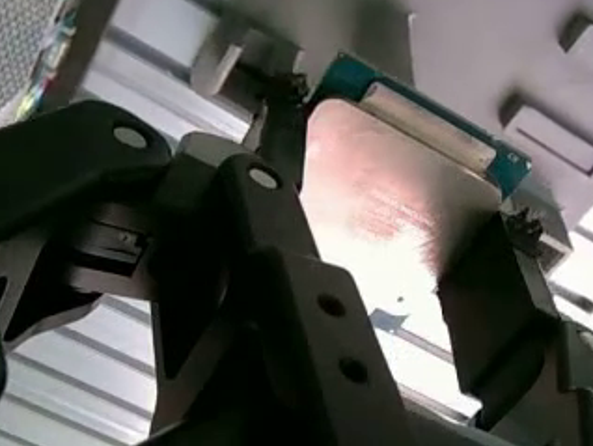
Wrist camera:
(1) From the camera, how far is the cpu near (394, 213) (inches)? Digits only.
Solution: 6.1
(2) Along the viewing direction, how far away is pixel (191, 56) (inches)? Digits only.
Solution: 14.9
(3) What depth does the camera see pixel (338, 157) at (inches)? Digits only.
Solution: 5.8
